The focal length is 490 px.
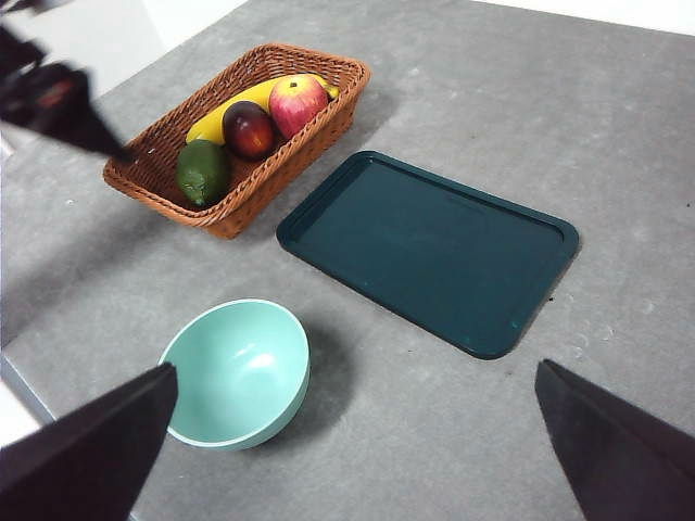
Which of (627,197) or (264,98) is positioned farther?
(264,98)

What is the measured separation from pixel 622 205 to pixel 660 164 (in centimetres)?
7.2

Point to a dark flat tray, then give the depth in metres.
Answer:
(429,244), 0.474 metres

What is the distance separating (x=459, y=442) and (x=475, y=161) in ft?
1.011

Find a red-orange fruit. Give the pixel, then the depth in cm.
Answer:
(295, 103), 54.6 cm

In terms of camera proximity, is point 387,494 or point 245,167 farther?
point 245,167

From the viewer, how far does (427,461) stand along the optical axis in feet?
1.159

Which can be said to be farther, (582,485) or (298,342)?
(298,342)

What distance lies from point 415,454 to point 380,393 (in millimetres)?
54

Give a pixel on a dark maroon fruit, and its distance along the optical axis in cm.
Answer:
(248,129), 54.7 cm

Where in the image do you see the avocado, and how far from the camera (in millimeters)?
(203, 169), 509 millimeters

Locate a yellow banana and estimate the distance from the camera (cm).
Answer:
[218,112], 59.2 cm

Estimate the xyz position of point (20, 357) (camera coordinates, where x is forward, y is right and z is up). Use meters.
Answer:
(0.477, -0.326, -0.096)

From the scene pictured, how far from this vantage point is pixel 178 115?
0.596 meters

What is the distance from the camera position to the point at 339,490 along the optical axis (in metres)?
0.351

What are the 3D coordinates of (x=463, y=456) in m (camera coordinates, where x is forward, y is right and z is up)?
(0.351, 0.076, -0.141)

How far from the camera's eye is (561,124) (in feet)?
1.813

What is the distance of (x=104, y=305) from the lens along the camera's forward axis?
19.69 inches

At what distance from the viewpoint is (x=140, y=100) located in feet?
2.446

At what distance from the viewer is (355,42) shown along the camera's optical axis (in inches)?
29.41

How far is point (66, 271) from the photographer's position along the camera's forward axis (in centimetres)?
54.0

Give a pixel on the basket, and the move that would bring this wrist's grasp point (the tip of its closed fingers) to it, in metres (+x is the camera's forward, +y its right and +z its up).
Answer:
[327,121], offset (0.409, -0.032, 0.180)

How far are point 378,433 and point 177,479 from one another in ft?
0.519
